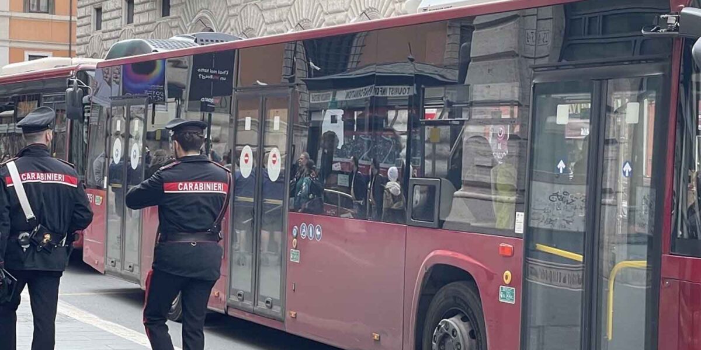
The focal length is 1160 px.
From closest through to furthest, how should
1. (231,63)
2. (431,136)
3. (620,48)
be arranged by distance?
1. (620,48)
2. (431,136)
3. (231,63)

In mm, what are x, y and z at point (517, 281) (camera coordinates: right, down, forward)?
(1021, 651, 7086)

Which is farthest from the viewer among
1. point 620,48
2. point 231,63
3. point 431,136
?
point 231,63

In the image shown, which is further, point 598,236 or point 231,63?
point 231,63

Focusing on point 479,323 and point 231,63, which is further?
point 231,63

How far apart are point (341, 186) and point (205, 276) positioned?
200cm

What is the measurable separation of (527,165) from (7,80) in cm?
1340

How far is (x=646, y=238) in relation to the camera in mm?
6281

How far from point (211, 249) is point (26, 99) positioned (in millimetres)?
11560

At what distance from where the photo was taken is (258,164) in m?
10.0

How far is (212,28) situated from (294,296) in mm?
24110

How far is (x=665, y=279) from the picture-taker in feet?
20.2

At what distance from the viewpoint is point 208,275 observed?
7.10 metres

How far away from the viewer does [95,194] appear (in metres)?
14.0

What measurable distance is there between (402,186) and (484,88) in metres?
1.05

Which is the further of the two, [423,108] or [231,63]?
[231,63]

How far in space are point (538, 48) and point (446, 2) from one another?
1.49 m

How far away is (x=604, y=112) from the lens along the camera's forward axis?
658 cm

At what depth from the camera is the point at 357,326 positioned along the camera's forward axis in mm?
8578

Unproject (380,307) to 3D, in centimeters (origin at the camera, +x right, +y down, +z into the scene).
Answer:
(21, 95, 834)

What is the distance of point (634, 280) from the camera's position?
638 centimetres

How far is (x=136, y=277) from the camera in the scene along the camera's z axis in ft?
40.8

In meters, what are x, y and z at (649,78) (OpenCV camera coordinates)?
(1.62, -0.52, 6.29)
